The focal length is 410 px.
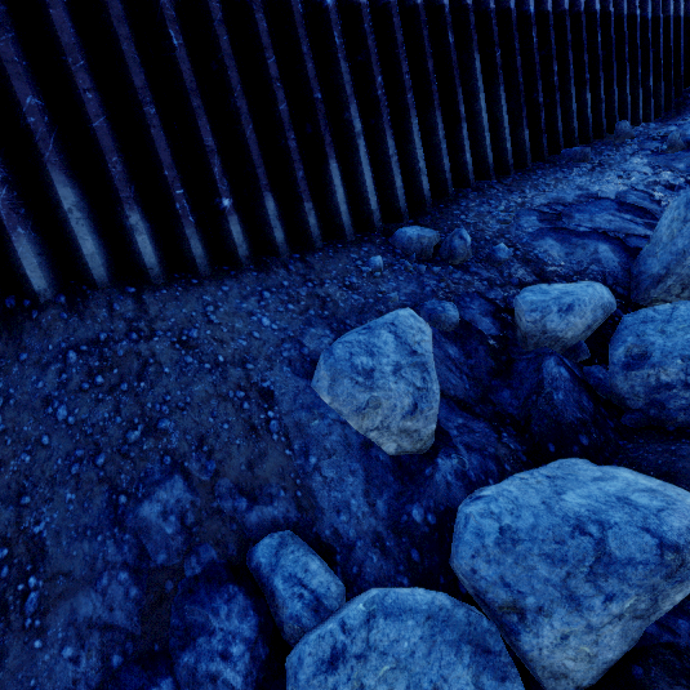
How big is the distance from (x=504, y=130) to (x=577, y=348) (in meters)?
4.66

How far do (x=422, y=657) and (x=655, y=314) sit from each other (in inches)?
132

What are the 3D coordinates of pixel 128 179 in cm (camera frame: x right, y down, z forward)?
(-218, -165, 420)

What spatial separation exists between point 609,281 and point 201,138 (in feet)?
15.6

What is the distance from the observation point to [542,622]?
2.08 m

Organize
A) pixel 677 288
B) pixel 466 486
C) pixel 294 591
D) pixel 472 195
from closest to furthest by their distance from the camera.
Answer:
pixel 294 591 < pixel 466 486 < pixel 677 288 < pixel 472 195

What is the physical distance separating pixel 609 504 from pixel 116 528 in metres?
3.19

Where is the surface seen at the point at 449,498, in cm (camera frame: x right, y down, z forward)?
(76, 112, 295)

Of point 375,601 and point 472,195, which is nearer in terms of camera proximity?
point 375,601

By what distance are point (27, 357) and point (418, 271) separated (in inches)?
162

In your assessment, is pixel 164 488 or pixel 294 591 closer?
pixel 294 591

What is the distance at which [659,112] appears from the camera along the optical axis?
964 cm

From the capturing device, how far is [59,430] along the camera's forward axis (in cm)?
329

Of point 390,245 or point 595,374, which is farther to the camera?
point 390,245

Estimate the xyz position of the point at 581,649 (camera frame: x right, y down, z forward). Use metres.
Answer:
(1.21, 1.56, 2.07)

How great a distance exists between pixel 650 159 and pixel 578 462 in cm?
658

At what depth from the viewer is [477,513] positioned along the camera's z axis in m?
2.35

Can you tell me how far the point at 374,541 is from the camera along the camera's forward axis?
2925mm

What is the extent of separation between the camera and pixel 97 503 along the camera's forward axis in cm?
299

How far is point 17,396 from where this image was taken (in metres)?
3.44

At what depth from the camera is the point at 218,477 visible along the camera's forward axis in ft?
10.3

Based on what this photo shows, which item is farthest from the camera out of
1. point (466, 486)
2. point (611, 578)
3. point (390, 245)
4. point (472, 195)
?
point (472, 195)

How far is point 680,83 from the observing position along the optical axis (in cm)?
997
